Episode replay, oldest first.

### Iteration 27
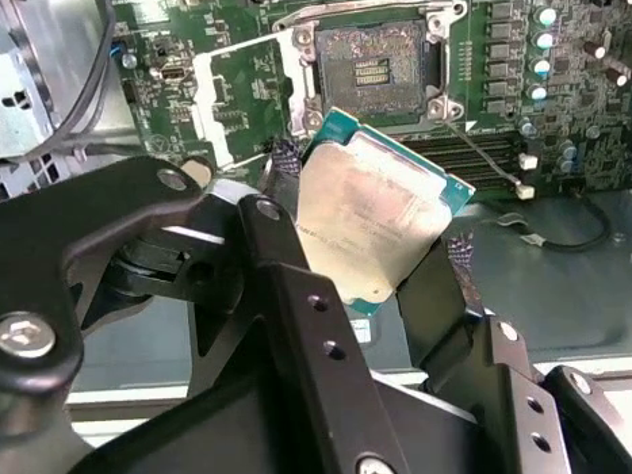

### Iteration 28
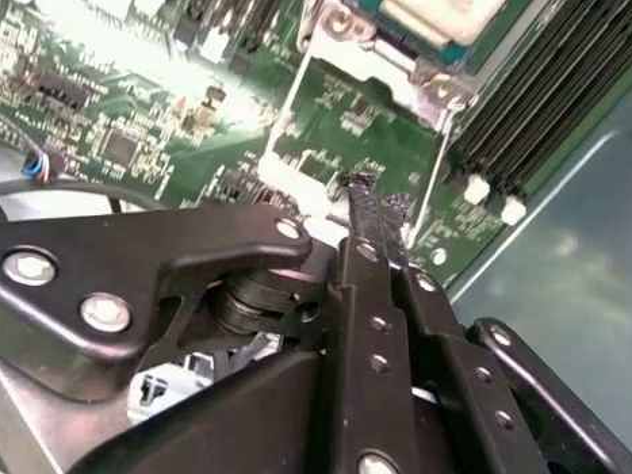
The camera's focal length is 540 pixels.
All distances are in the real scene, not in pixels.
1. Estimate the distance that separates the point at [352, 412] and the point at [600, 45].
Somewhere around 7.6 inches.
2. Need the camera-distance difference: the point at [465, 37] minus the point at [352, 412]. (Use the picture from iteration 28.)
The gap is 4.8 inches.
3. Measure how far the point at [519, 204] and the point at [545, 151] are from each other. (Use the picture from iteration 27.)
~1.5 inches
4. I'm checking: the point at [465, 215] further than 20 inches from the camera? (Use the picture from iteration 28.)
no
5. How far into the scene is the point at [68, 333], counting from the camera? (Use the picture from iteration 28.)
It's roughly 2.5 inches from the lens.
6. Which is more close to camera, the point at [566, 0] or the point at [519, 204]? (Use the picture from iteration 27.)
That's the point at [566, 0].
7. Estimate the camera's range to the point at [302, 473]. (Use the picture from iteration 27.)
It's about 2.5 inches away.
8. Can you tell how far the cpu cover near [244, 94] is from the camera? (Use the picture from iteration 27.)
12.3 inches or so.
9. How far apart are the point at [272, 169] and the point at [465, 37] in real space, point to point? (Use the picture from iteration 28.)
It comes to 3.3 inches.
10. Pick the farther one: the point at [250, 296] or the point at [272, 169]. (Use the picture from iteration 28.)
The point at [272, 169] is further.
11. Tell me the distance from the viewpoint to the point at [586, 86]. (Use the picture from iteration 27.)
The depth is 11.9 inches.
